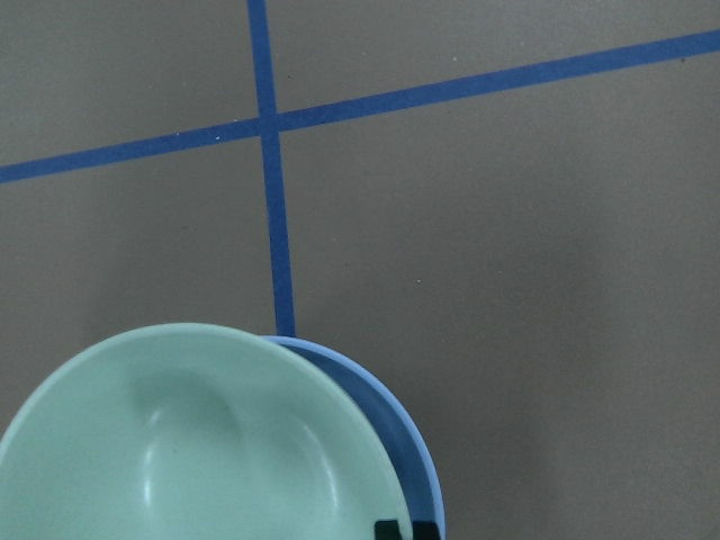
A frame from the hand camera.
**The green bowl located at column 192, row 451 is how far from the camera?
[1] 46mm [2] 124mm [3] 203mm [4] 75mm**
3

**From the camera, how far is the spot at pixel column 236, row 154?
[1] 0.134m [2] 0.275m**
2

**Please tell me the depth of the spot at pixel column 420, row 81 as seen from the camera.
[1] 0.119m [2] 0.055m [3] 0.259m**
3

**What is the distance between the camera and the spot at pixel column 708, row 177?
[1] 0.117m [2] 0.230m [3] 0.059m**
2

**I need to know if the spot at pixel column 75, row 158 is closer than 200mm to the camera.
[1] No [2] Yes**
1

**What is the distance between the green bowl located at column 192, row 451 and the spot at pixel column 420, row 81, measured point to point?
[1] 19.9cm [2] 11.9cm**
1

